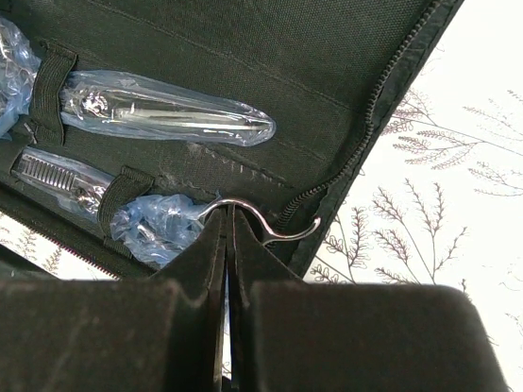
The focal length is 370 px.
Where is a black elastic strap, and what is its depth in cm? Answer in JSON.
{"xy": [58, 63], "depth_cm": 15.5}
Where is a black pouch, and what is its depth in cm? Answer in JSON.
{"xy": [313, 32], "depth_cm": 12.7}
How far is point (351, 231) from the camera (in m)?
0.15
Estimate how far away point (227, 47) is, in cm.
13.6
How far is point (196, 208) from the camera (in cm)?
15.1
